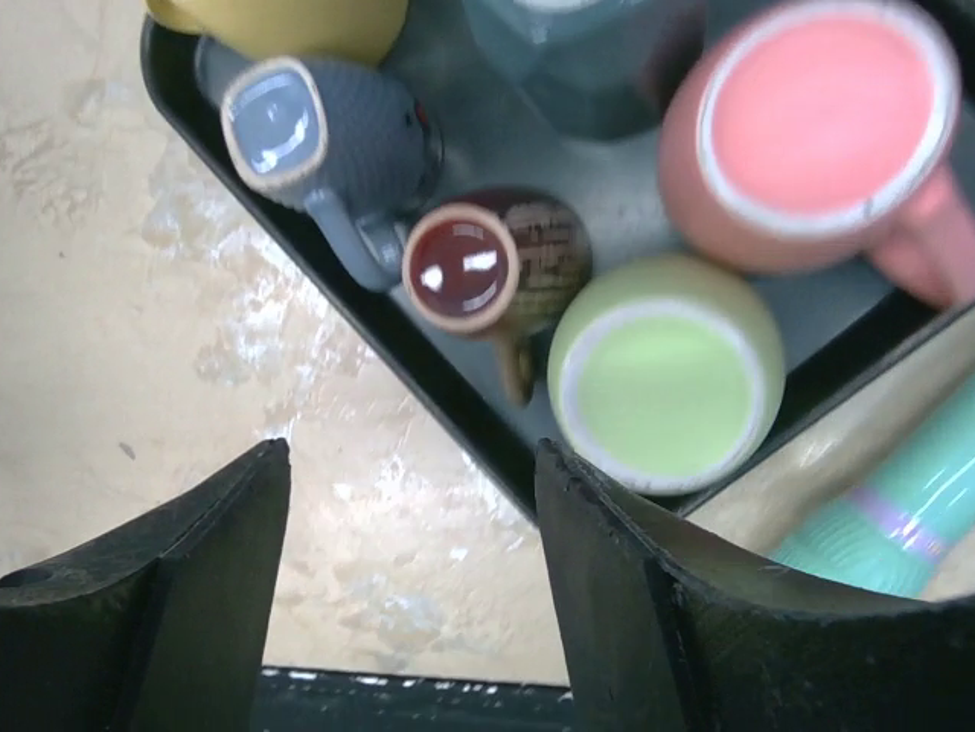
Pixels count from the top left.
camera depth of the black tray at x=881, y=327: 0.245 m.
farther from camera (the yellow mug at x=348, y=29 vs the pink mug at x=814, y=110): The yellow mug.
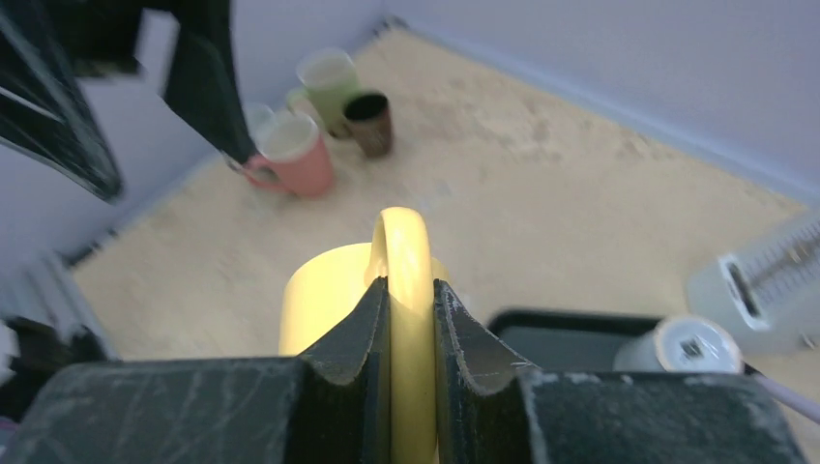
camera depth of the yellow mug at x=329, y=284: 0.165 m.
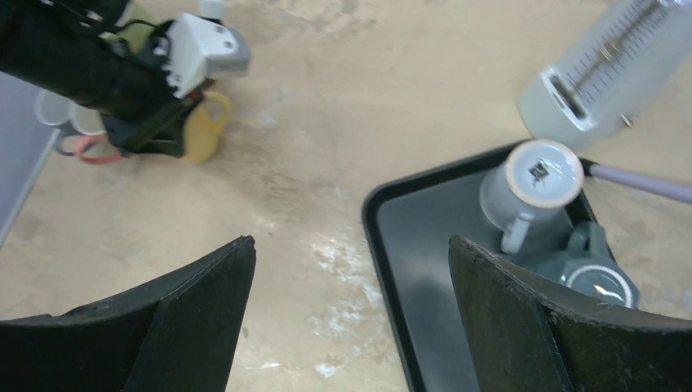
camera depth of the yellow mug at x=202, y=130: 0.453 m.
